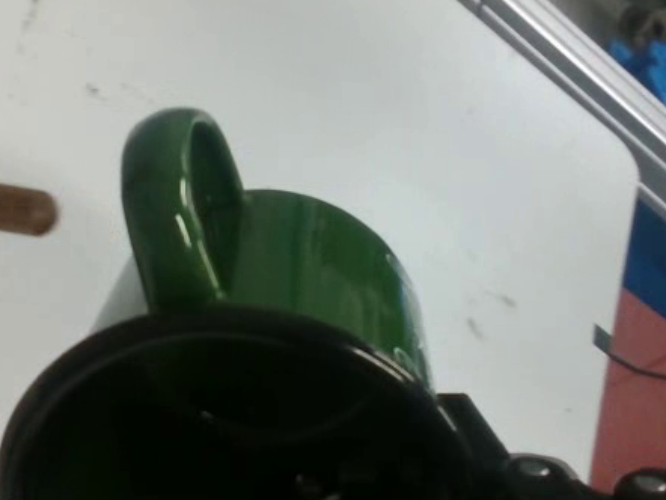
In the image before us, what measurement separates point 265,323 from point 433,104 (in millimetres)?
466

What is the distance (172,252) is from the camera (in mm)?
138

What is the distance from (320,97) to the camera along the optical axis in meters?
0.526

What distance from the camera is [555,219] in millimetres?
597

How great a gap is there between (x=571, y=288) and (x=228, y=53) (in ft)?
0.823

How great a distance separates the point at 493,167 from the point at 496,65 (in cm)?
10.6

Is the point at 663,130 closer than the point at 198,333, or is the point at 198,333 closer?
the point at 198,333

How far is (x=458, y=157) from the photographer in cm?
57.2

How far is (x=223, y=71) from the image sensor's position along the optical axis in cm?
49.1

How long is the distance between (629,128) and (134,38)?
0.548 meters

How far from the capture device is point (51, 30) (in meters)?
0.437

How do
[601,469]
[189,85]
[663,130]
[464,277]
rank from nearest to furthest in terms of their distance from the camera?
[189,85] → [464,277] → [663,130] → [601,469]

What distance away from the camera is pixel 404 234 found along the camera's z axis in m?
0.505

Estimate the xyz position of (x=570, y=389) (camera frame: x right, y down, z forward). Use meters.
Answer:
(0.132, 0.078, 0.516)

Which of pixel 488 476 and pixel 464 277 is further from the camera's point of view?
pixel 464 277

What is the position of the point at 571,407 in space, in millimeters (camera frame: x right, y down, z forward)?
(131, 87, 509)

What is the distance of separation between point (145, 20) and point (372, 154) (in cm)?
14.6

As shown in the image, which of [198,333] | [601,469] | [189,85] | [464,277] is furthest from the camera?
[601,469]

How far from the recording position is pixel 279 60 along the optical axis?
0.522 meters

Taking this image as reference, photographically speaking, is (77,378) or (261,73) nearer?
(77,378)

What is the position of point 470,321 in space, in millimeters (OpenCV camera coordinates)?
(74, 39, 498)

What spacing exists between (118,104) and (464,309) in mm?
213

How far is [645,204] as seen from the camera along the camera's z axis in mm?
918
